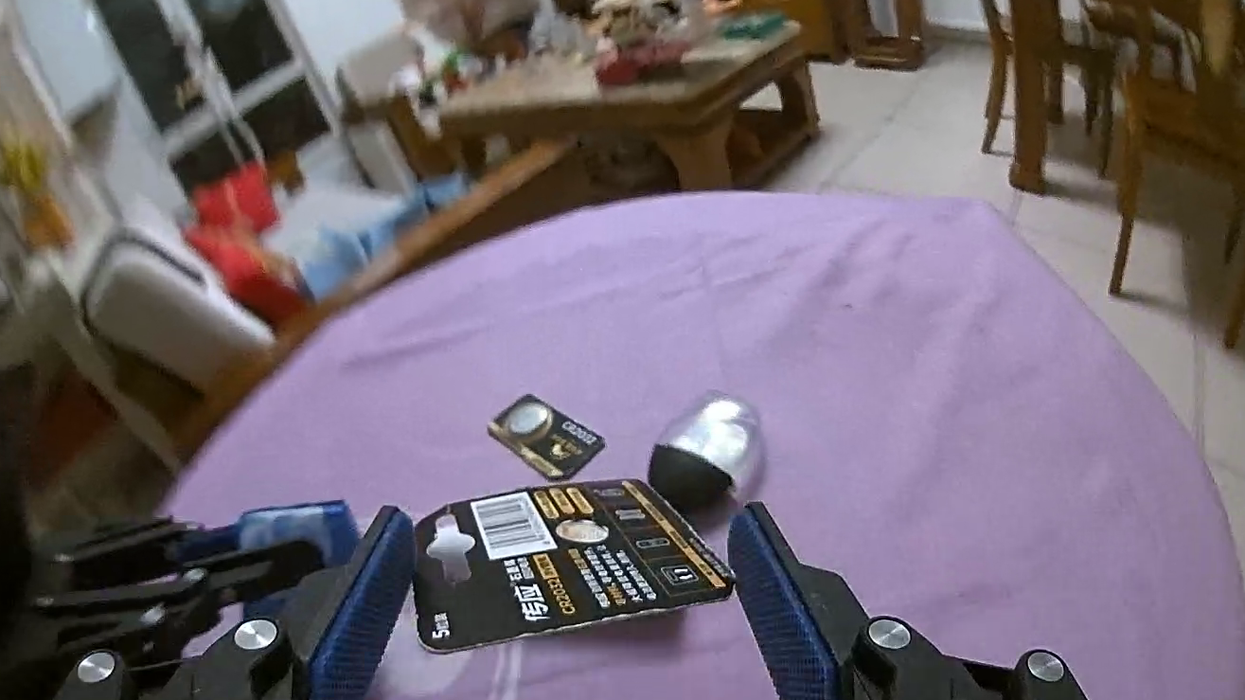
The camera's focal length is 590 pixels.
the small battery pack at x=548, y=449_width: 28 millimeters.
the black battery card at x=577, y=567 depth (from camera): 126 millimeters.
